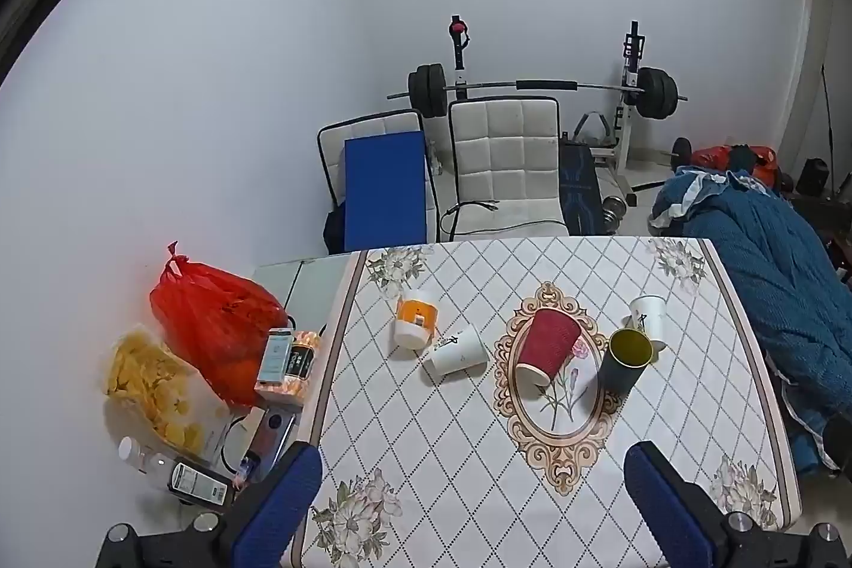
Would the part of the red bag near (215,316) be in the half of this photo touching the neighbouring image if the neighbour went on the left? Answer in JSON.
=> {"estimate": "yes"}
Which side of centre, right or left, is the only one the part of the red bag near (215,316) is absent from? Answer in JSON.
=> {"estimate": "right"}
